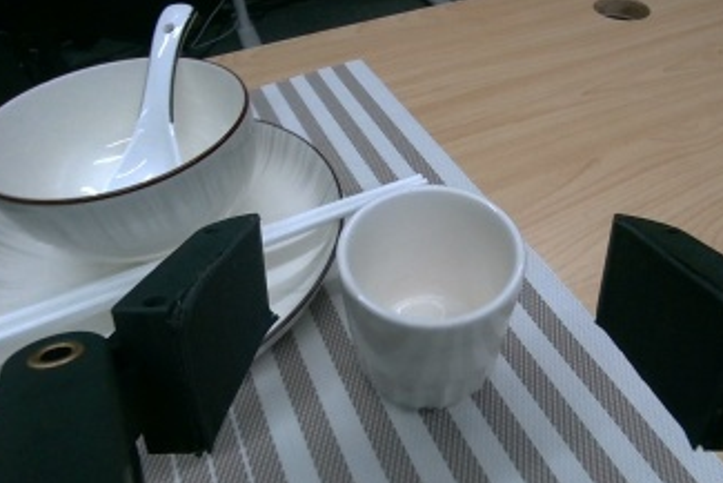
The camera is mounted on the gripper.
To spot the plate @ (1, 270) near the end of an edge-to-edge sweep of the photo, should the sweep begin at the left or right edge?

right

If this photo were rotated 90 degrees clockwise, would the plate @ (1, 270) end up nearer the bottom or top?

top

